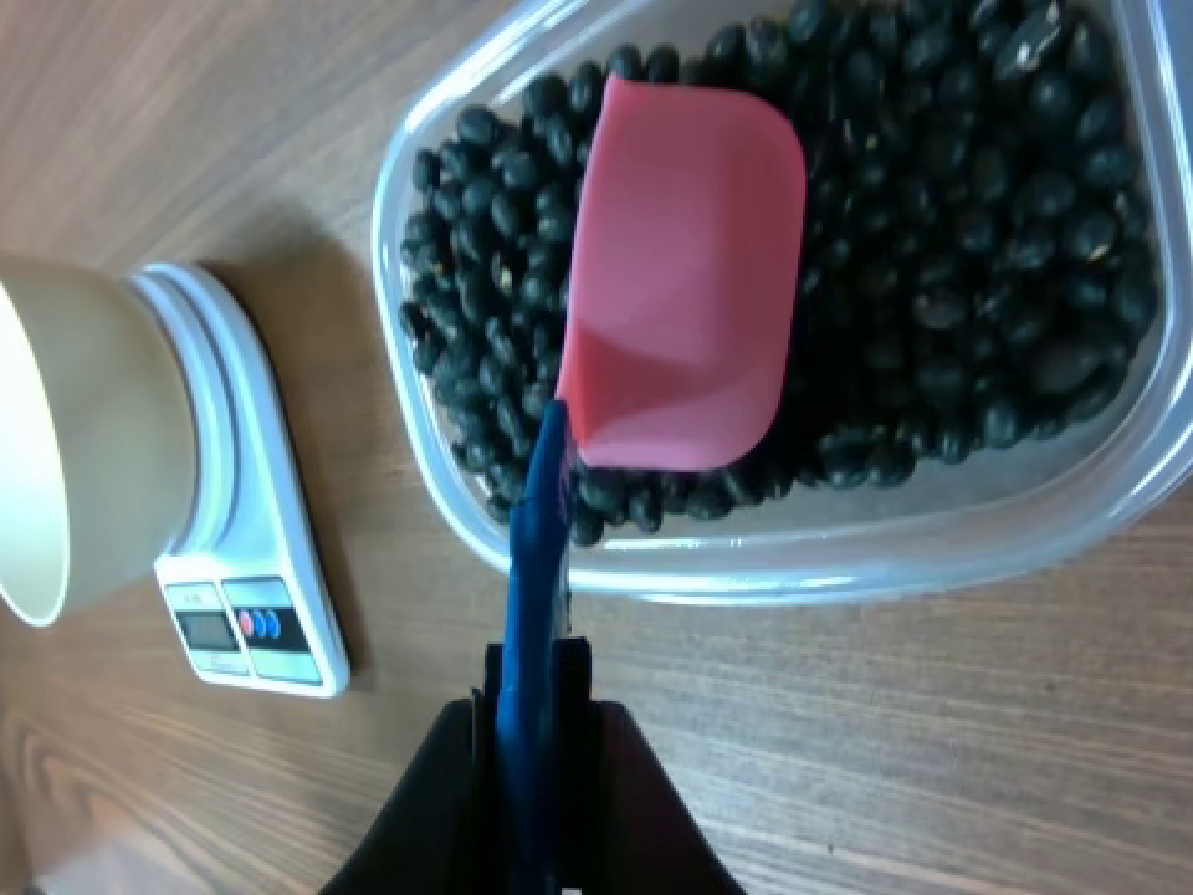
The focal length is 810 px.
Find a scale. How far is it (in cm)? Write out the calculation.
Position in the image: (237, 570)
Opposite edges: (160, 265), (270, 688)
Span in the image = √((270 − 160)² + (688 − 265)²) = 437 px
Actual span ≈ 21.3 cm
Depth = focal length × actual span / span in the image = 810 × 21.3 / 437 = 39.5 cm
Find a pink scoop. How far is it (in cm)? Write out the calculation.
Position in the image: (689, 215)
Opposite edges: (662, 468), (704, 90)
Span in the image = √((704 − 662)² + (468 − 90)²) = 380 px
Actual span ≈ 6.5 cm
Depth = focal length × actual span / span in the image = 810 × 6.5 / 380 = 13.9 cm
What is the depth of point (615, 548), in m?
0.17
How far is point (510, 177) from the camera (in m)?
0.17
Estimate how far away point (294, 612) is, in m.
0.36
